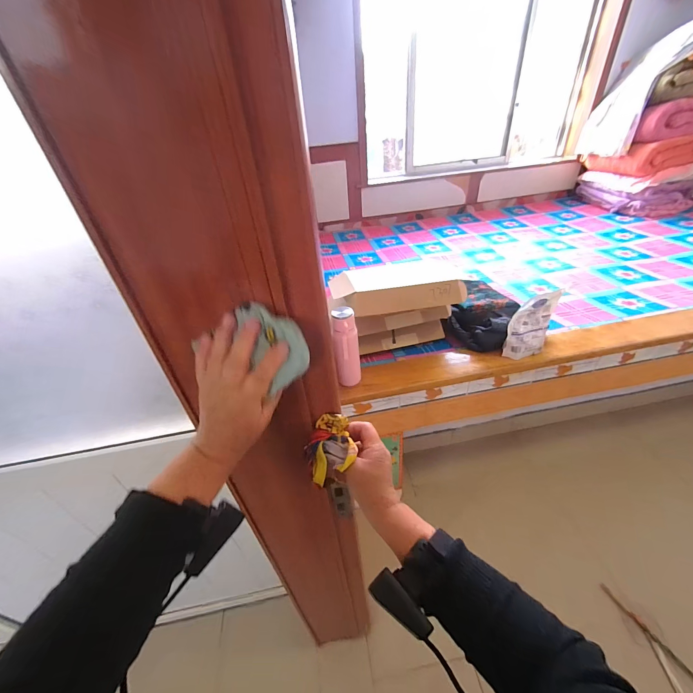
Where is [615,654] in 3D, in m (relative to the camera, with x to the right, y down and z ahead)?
(0.912, 1.045, 1.072)

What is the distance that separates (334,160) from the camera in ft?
7.137

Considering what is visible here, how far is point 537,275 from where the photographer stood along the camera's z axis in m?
1.684

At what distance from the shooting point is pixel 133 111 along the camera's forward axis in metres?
0.225

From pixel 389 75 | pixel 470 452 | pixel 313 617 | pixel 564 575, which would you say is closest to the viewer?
pixel 313 617

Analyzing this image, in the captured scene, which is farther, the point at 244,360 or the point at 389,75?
the point at 389,75

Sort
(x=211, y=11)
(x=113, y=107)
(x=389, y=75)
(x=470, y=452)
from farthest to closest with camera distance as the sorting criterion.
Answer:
1. (x=389, y=75)
2. (x=470, y=452)
3. (x=113, y=107)
4. (x=211, y=11)

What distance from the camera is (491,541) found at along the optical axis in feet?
5.389

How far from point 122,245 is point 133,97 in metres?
0.111

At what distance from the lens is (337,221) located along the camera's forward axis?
243.6 cm

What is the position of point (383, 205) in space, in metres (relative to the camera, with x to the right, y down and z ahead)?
(0.294, -1.132, 2.531)

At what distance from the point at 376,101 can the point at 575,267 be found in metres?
1.626

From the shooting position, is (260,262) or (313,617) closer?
(260,262)

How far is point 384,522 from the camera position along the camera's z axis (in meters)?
0.373

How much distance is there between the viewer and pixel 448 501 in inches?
71.77

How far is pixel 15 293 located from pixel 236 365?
0.397m

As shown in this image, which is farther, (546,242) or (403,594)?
(546,242)

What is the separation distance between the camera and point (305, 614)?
834 mm

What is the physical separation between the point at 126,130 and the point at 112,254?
10.0cm

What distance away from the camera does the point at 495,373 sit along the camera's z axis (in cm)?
107.8

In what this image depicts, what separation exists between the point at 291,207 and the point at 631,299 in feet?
5.719

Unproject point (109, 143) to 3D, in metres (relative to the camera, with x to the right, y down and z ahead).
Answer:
(-0.175, -0.150, 0.233)

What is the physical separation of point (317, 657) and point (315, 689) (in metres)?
0.072
